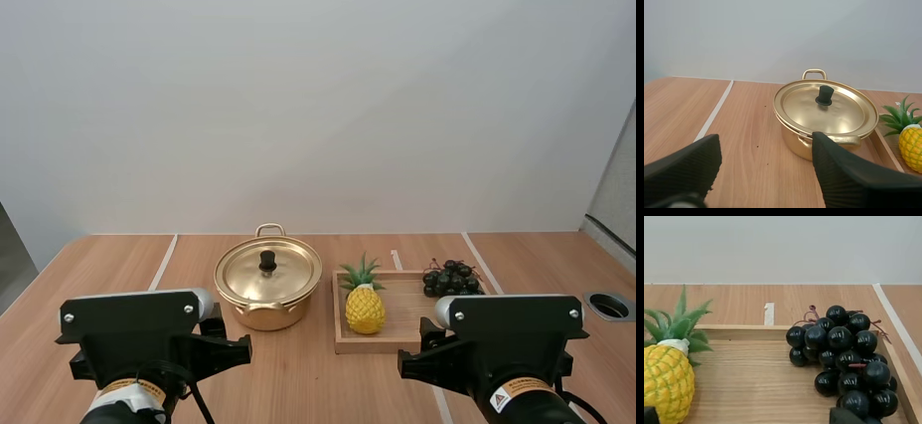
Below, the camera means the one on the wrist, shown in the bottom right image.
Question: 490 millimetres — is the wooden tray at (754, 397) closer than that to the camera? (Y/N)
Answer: Y.

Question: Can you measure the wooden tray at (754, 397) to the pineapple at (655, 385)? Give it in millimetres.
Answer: ~93 millimetres

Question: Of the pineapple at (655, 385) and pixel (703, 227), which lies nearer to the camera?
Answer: I'd say the pineapple at (655, 385).

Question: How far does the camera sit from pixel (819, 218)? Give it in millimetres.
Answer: Roughly 443 millimetres from the viewpoint.

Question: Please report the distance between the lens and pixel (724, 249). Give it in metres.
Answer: Roughly 0.466 metres from the viewpoint.

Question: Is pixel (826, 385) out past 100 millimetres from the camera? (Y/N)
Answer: Y.

